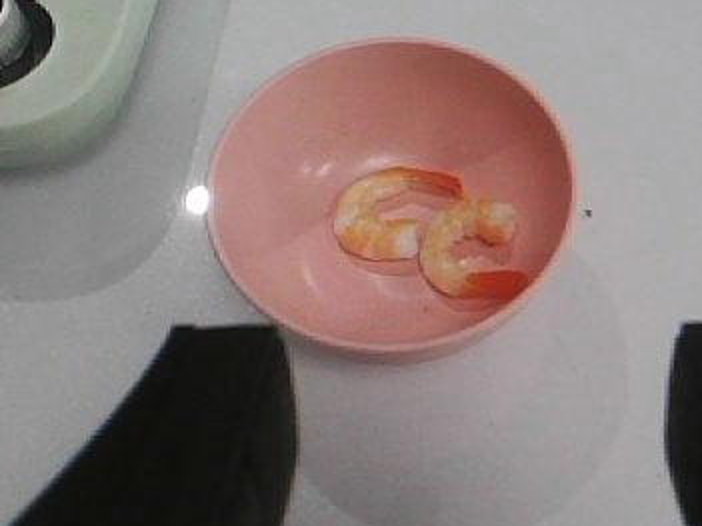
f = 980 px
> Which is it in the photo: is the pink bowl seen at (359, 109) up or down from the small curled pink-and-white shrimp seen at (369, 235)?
Up
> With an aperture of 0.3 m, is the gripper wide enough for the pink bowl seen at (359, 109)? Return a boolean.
True
